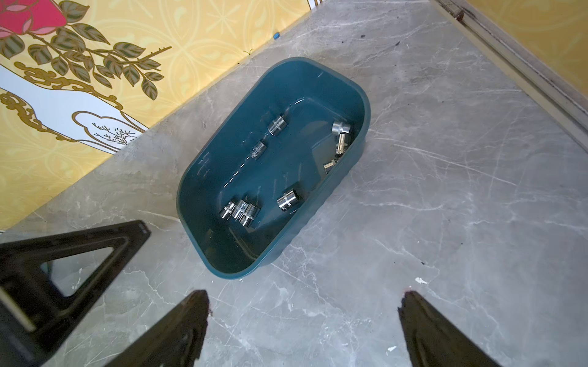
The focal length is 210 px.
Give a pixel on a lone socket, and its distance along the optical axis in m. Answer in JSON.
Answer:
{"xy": [288, 199], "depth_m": 0.279}

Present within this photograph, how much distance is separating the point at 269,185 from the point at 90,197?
1.513 feet

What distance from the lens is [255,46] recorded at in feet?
1.336

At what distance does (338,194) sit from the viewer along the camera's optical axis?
26.5cm

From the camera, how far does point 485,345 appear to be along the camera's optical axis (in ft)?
0.591

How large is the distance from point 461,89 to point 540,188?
0.416ft

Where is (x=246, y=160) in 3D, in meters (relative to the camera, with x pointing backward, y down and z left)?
(-0.324, -0.034, 0.079)

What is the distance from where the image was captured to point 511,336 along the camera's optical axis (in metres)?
0.176

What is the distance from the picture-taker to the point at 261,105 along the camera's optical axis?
0.291m

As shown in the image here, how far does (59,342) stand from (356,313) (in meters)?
0.225

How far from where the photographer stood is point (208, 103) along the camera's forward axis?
417 mm

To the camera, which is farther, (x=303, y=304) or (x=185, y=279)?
(x=185, y=279)

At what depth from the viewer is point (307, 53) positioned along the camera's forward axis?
0.358 metres

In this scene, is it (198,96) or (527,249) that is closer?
(527,249)

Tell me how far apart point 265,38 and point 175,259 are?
0.407 metres

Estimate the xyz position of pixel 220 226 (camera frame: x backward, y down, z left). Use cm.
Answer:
(-30.4, 5.9, 11.3)

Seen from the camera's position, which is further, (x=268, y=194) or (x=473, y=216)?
(x=268, y=194)

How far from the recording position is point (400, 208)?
0.235 m
